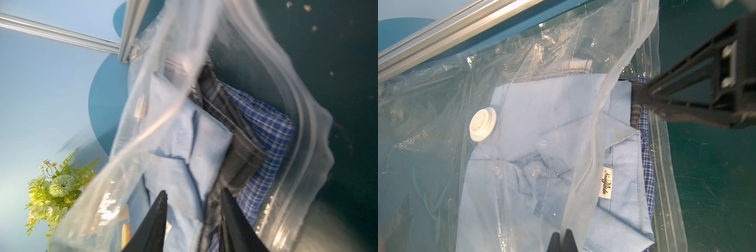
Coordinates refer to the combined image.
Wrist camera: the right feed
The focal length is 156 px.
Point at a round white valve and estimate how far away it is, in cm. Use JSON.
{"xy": [482, 126], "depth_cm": 23.0}
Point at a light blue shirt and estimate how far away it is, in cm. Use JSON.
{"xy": [557, 115], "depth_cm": 20.3}
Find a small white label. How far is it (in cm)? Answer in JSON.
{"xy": [606, 183], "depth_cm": 17.3}
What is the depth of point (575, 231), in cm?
13.2
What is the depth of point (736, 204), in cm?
18.2
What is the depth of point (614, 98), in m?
0.21
